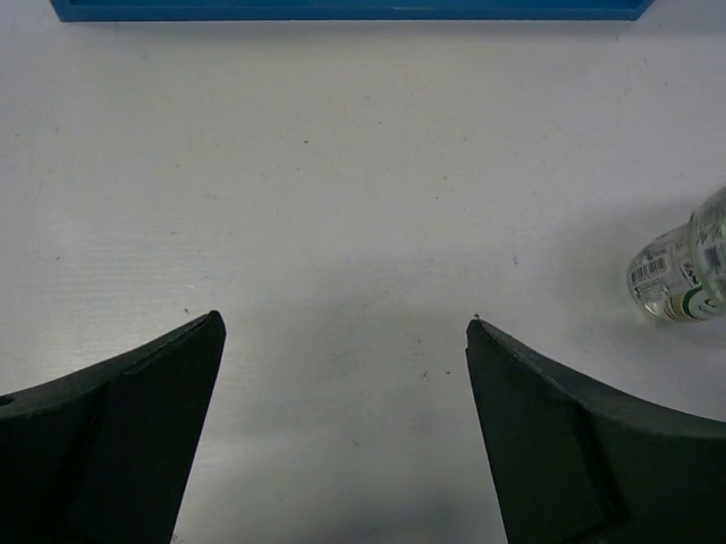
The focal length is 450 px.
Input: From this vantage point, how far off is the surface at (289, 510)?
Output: Roughly 0.236 m.
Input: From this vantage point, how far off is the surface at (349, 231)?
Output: Roughly 0.297 m.
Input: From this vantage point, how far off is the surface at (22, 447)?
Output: Roughly 0.063 m.
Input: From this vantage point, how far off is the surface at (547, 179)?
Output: Roughly 0.345 m.
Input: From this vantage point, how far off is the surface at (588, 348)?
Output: Roughly 0.303 m.
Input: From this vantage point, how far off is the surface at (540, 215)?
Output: Roughly 0.332 m.
